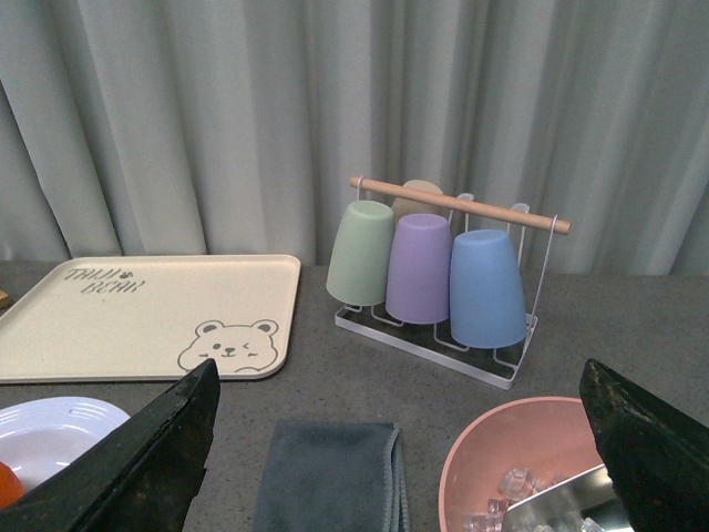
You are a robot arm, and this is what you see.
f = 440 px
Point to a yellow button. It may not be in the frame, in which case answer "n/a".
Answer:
n/a
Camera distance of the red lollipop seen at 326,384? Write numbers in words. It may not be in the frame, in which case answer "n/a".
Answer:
n/a
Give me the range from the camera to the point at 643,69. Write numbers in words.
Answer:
Fifty-six centimetres.
